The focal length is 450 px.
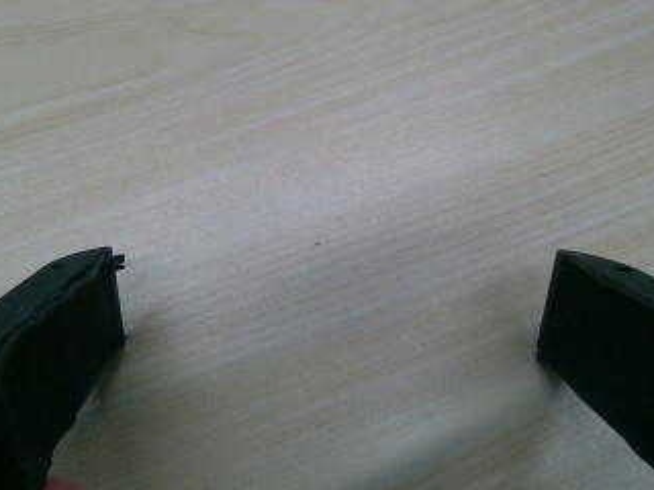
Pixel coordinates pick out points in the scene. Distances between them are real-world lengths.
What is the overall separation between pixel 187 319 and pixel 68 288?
0.106 ft

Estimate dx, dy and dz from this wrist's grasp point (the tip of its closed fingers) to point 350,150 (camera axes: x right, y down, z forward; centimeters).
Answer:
(0.6, -3.3, 0.8)

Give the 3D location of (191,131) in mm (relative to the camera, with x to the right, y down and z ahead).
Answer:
(-38, -32, 122)

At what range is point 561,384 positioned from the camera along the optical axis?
0.323ft

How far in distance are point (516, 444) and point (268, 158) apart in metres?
0.088

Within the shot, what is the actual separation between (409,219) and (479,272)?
21mm

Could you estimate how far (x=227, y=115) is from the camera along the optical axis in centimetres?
12.5

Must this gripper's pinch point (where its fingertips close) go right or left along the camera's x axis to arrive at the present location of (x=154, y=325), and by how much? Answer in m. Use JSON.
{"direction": "left", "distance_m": 0.039}

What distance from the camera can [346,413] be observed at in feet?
0.301

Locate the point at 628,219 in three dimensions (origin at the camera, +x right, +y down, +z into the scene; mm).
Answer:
(76, -6, 118)

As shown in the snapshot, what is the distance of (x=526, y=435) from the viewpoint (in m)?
0.093

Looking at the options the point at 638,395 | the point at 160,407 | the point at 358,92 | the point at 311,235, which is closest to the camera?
the point at 638,395

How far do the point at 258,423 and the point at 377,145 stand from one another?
7.7 centimetres

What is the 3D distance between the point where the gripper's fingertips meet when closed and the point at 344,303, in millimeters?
14

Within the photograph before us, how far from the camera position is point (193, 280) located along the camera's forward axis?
10.2 centimetres

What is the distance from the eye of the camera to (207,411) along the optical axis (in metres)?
0.089

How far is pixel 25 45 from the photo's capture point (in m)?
0.134

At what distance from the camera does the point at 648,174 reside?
0.125 meters

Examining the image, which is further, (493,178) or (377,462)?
(493,178)

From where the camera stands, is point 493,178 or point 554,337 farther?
point 493,178

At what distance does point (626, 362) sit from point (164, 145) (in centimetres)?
11.2

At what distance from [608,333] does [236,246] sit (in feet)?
0.248

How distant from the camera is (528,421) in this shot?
9.4cm

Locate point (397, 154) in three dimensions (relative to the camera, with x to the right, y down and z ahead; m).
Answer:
(0.019, -0.025, 0.122)

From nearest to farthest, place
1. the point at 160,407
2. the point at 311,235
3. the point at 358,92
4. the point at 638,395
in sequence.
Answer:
the point at 638,395, the point at 160,407, the point at 311,235, the point at 358,92

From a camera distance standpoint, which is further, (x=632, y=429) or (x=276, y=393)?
(x=276, y=393)

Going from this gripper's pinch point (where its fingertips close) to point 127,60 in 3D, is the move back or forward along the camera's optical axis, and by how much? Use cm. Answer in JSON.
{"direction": "forward", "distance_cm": 1.9}
